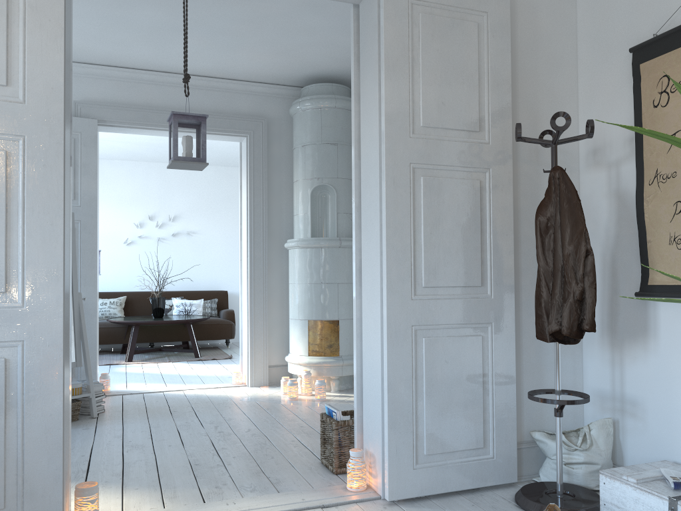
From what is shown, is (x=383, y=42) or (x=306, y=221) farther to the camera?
(x=306, y=221)

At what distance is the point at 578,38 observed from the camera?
10.00 feet

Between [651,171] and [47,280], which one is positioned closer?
[47,280]

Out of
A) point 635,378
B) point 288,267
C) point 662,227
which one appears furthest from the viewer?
point 288,267

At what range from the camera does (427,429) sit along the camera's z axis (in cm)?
260

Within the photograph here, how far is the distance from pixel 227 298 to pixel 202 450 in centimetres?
584

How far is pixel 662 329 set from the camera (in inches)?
101

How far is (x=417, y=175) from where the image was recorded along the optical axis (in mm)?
2627

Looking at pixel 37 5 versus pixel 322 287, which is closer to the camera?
pixel 37 5

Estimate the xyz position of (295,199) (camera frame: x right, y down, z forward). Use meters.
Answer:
(-0.41, -0.60, 5.36)

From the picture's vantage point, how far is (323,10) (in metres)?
4.03

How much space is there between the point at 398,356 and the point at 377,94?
1.17 metres

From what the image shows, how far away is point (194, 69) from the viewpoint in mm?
5119

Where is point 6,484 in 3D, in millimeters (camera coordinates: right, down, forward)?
(-1148, 750, 2026)

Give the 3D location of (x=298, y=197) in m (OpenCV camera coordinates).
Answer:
(-0.37, -0.62, 5.30)

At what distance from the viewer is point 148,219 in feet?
29.5

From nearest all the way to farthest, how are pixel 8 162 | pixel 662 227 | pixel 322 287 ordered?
1. pixel 8 162
2. pixel 662 227
3. pixel 322 287

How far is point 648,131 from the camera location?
1.71 meters

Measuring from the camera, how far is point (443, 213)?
2660 millimetres

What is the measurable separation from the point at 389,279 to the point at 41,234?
53.8 inches

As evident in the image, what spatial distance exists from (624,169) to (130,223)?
7601 mm

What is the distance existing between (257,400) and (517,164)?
291 cm

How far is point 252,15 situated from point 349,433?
2.89 metres
